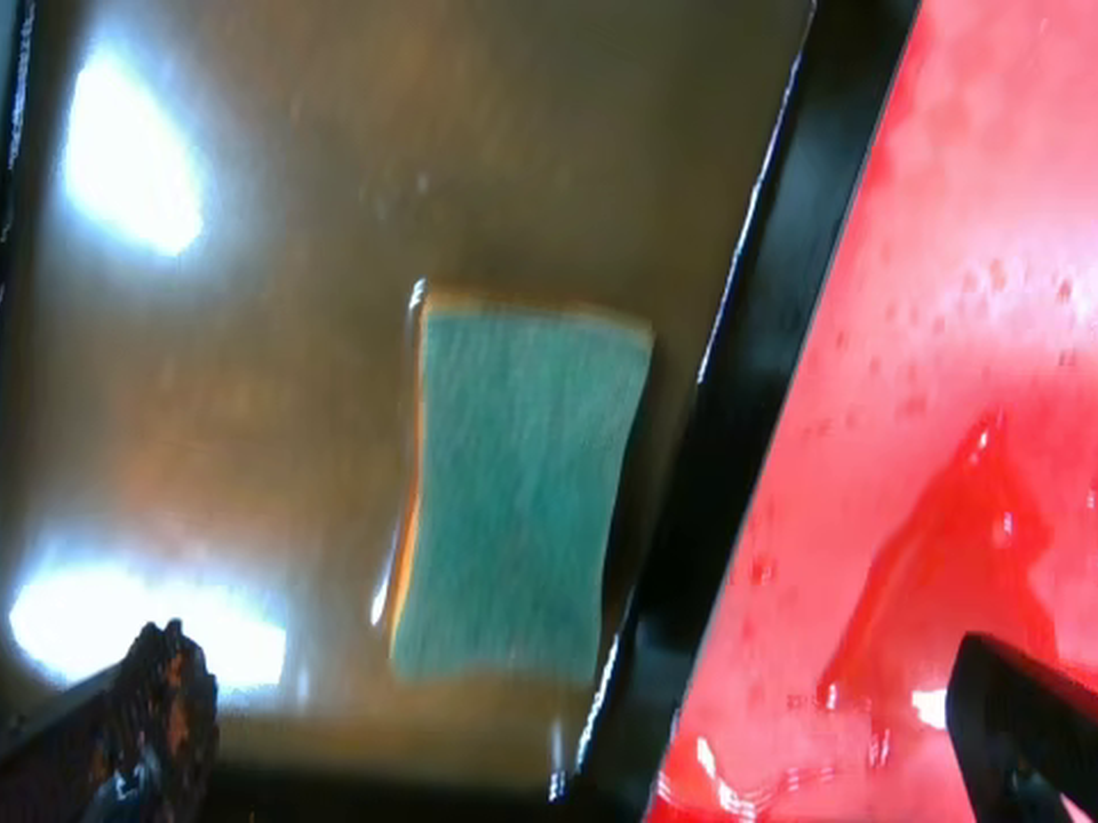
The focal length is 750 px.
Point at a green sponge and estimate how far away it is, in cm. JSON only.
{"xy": [511, 494], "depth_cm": 17.6}
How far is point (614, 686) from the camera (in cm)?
21.9
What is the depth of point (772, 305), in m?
0.188
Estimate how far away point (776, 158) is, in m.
0.191
